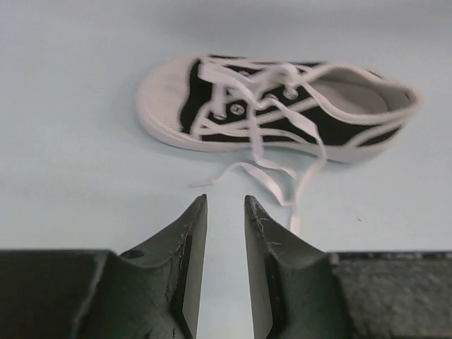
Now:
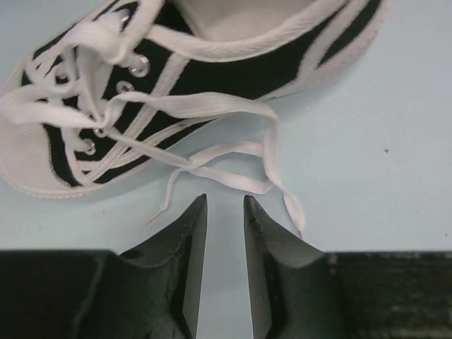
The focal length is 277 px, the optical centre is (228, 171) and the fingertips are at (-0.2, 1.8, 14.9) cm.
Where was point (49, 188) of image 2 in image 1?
[166, 123]
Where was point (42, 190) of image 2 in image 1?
[159, 122]
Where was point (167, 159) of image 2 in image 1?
[256, 148]
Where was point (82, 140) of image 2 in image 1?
[224, 108]
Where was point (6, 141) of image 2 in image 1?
[160, 84]
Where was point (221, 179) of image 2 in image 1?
[265, 181]
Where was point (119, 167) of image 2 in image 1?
[227, 136]
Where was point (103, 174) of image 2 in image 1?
[213, 134]
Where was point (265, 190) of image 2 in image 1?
[284, 204]
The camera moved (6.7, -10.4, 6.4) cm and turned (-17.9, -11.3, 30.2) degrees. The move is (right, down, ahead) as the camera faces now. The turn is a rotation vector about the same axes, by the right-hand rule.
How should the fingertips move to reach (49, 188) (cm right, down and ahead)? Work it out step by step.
Same point in image 1: (166, 123)
Lens distortion: small
With the camera's turn undone = (166, 123) rotated by (17.9, 11.3, -30.2) degrees = (177, 60)
Shift in x = 177 - 49 = 128 px
Pixels from centre = 177 - 228 = -51 px
Depth = (focal length · move right - pixels from centre · move ahead) / shift = (277 · 6.7 - (-51) · 6.4) / 128 = (1855.9 - (-326.4)) / 128 = 2182.3 / 128 = 17.0 cm
Right of the camera ≈ -11.1 cm
Down from the camera ≈ 1.0 cm
From the fingertips = (right, down, depth) - fingertips = (-11.1, 1.0, 17.0) - (-0.2, 1.8, 14.9) = (-10.9, -0.8, 2.1) cm
Between the fingers? no
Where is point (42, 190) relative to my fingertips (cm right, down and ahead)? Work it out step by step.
Same point in image 1: (159, 122)
Lens distortion: small
With the camera's turn undone = (159, 122) rotated by (17.9, 11.3, -30.2) degrees = (170, 64)
Shift in x = 170 - 42 = 128 px
Pixels from centre = 170 - 228 = -58 px
Depth = (focal length · move right - pixels from centre · move ahead) / shift = (277 · 6.7 - (-58) · 6.4) / 128 = (1855.9 - (-371.2)) / 128 = 2227.1 / 128 = 17.4 cm
Right of the camera = (x - centre x) · depth / focal length = (42 - 228) · 17.4 / 277 = -11.7 cm
Down from the camera = (y - centre y) · depth / focal length = (190 - 171) · 17.4 / 277 = 1.2 cm
From the fingertips = (right, down, depth) - fingertips = (-11.7, 1.2, 17.4) - (-0.2, 1.8, 14.9) = (-11.5, -0.6, 2.5) cm
Between the fingers? no
